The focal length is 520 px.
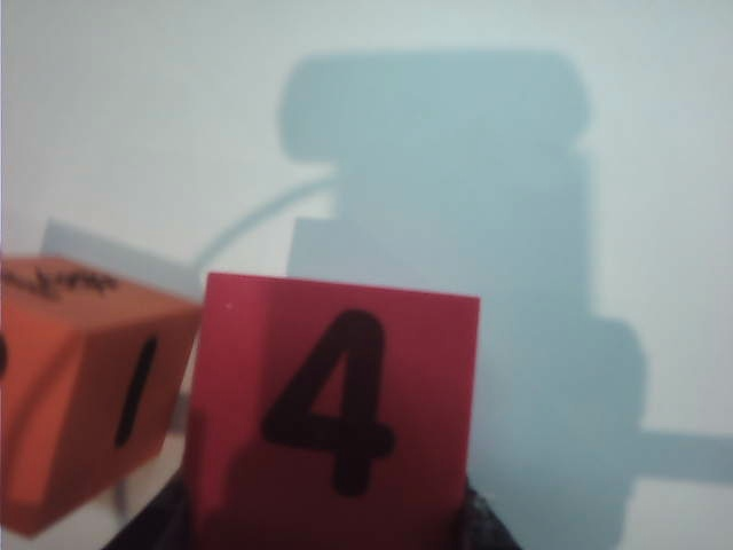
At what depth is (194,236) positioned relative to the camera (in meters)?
0.158

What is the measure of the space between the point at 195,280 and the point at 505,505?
11.1 cm

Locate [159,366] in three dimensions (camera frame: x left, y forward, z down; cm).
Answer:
(5.7, 14.0, 2.5)

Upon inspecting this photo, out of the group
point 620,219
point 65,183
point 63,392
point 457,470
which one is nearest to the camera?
point 457,470

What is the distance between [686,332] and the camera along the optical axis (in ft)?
0.449

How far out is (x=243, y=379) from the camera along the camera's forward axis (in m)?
0.090

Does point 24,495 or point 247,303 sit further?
point 24,495

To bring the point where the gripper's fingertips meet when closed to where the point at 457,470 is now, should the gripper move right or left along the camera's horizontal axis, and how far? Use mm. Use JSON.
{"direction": "right", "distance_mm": 23}

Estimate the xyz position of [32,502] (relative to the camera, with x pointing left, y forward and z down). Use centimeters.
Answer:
(7.3, 11.2, 4.9)

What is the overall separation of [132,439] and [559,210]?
12.9cm

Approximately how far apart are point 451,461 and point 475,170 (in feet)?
0.276

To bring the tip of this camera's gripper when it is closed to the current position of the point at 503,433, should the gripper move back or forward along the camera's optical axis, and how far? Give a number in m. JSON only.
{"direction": "forward", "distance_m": 0.050}

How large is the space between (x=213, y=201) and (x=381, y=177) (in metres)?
0.051

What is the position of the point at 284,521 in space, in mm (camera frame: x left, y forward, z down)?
(15, 87, 41)

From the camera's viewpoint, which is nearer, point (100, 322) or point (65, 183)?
point (100, 322)

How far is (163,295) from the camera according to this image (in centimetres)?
15.5

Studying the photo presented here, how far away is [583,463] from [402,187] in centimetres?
9.1

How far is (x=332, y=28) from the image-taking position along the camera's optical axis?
0.149 m

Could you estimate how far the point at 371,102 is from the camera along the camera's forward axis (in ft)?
0.485

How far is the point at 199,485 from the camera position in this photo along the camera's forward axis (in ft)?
0.290

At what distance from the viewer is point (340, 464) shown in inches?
3.44

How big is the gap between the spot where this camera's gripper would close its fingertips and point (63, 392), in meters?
0.059

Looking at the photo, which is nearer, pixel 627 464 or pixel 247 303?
pixel 247 303

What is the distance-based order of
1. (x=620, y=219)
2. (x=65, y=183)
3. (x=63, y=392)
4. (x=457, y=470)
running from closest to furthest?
1. (x=457, y=470)
2. (x=63, y=392)
3. (x=620, y=219)
4. (x=65, y=183)

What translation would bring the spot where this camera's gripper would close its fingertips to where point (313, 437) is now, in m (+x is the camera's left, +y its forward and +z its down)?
(0.001, -0.008, -0.009)

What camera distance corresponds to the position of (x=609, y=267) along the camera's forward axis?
0.139 m

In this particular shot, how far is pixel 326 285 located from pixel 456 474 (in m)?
0.038
